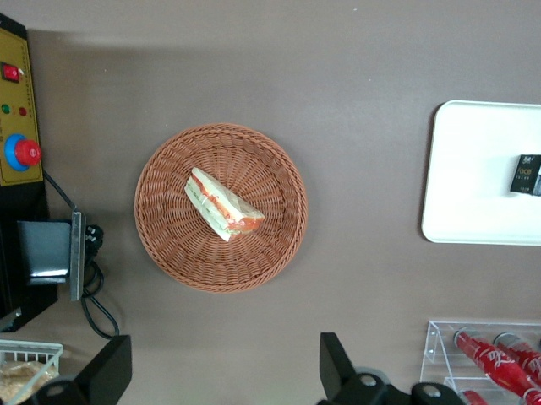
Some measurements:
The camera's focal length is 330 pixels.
Would it be a mistake to say the basket near (161,245) is smaller than the sandwich?
yes
Which of the image's two halves, right or left, should you print if you want the part of the basket near (161,245) in the print?
left
Is a small cleared corner of the counter enough for the basket near (161,245) if it's enough for the sandwich?
no
